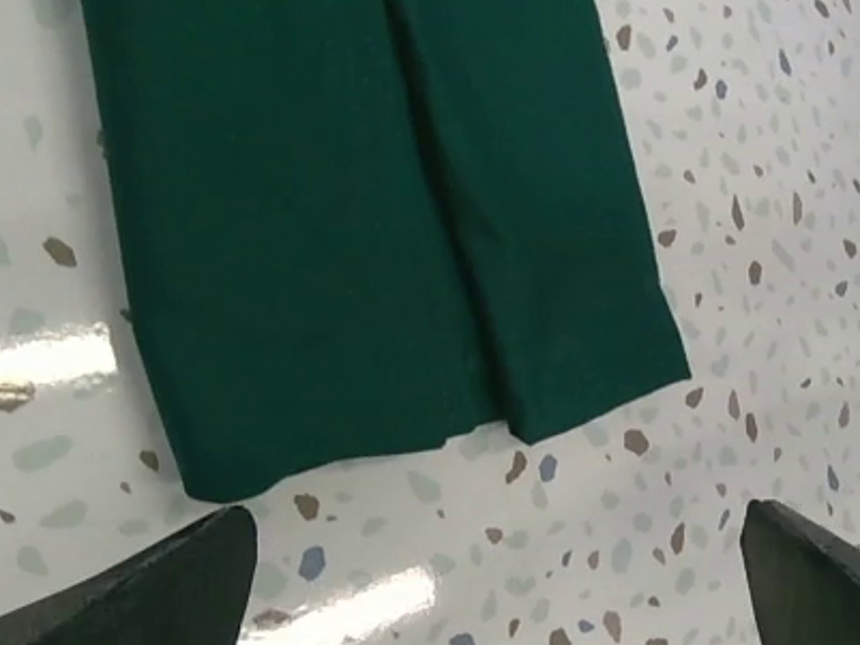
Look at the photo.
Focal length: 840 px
side offset the green cloth seen at <352, 290>:
left: 78 mm
fingertips to the green cloth seen at <352, 290> along approach axis:
202 mm
